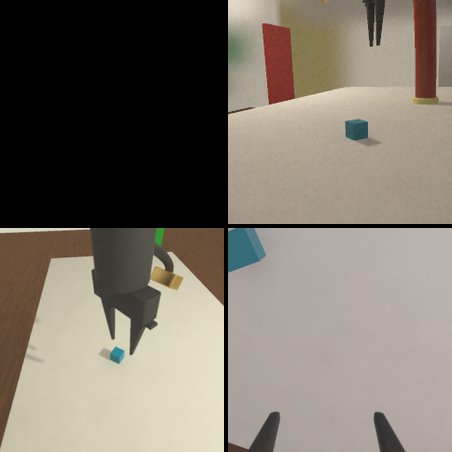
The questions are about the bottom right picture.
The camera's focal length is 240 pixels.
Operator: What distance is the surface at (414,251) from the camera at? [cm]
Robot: Roughly 26.5 cm.
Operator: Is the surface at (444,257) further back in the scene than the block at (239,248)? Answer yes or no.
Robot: Yes.
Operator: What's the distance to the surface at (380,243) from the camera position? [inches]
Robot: That's 10.2 in.
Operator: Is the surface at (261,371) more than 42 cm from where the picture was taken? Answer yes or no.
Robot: No.
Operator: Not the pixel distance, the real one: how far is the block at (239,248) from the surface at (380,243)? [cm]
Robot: Roughly 14.1 cm.
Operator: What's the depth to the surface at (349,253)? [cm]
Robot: It's 26.1 cm away.
